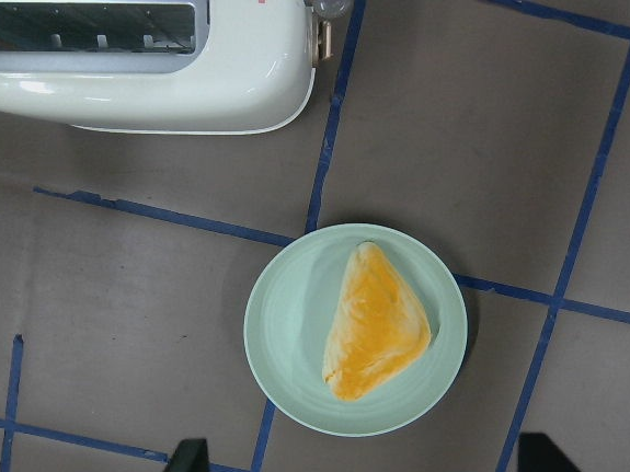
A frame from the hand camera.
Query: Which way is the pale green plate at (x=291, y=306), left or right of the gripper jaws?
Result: left
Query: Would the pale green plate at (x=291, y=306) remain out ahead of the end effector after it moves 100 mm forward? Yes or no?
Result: yes
